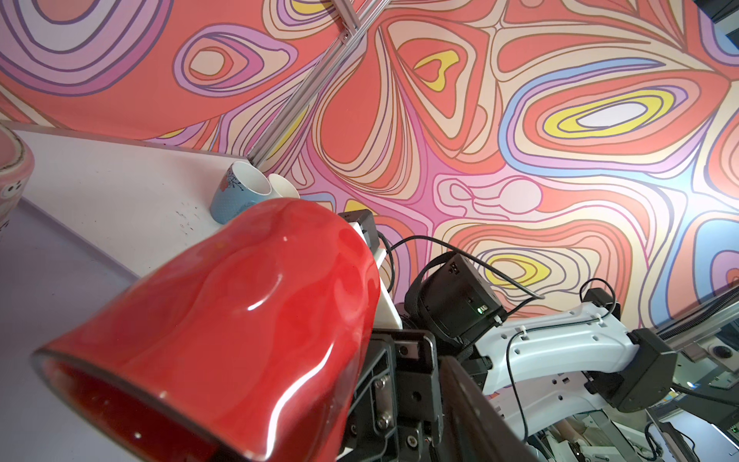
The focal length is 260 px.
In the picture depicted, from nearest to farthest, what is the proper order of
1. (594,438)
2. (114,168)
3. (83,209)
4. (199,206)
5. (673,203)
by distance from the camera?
(83,209) → (114,168) → (199,206) → (673,203) → (594,438)

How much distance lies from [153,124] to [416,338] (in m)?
0.63

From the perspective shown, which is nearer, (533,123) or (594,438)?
(533,123)

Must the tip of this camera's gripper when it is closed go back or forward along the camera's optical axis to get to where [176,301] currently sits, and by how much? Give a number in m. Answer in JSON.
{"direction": "back", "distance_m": 0.031}

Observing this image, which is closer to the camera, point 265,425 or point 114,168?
point 265,425

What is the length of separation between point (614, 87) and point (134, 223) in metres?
0.94

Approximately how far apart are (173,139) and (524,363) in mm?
737

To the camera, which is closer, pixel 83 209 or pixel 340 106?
pixel 83 209

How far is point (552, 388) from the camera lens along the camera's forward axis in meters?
0.37

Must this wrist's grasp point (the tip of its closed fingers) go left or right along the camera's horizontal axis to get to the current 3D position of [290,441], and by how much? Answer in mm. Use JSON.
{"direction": "left", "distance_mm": 18}

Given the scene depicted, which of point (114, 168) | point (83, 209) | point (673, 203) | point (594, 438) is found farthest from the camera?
point (594, 438)

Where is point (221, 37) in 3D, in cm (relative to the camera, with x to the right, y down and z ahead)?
(-28.2, -33.3, 48.4)

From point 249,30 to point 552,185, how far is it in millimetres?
732

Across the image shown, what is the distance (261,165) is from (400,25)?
0.54m

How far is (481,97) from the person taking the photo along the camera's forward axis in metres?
0.63

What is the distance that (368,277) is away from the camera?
108mm

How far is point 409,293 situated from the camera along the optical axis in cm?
24.9

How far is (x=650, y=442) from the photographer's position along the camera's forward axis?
0.58m

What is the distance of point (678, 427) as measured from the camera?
51.6 cm

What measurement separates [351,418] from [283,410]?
0.11 m

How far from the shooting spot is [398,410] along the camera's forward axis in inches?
6.39

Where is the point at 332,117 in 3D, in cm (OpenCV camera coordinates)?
(-11.3, -29.2, 73.8)

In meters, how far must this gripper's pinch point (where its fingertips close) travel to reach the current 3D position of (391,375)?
0.07

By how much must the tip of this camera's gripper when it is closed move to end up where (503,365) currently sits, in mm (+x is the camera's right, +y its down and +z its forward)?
(142, 88, 182)

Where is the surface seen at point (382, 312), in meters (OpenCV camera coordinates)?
(0.007, 0.056, 0.182)

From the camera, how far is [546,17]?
1.886 feet

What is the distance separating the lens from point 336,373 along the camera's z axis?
0.08 meters
